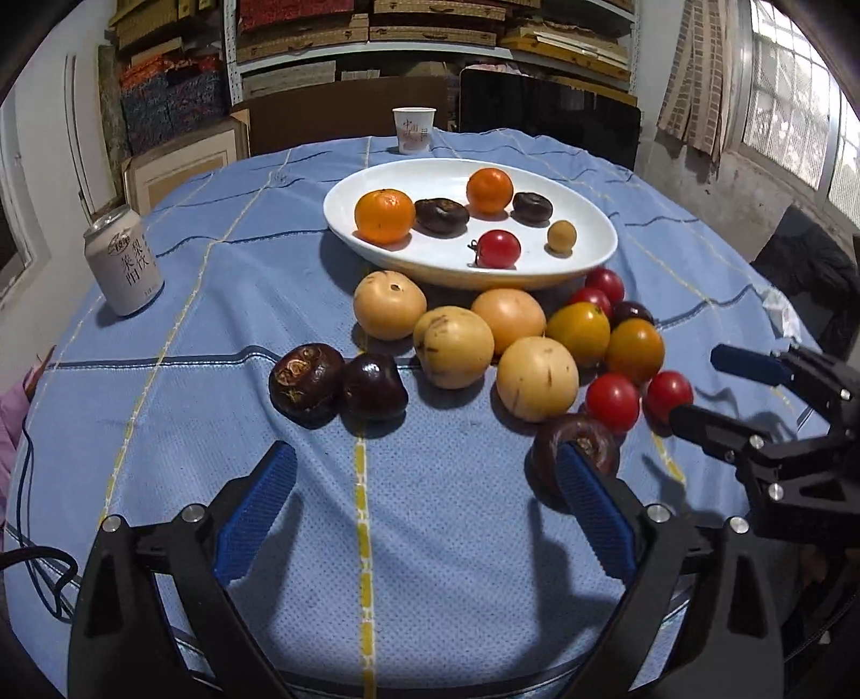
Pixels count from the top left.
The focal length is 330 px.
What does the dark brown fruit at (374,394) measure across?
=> 2.7 cm
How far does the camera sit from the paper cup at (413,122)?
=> 44.3 cm
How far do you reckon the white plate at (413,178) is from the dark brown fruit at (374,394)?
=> 28.5 cm
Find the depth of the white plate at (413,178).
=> 33.1 cm
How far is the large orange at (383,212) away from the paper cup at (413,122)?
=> 35.0 cm
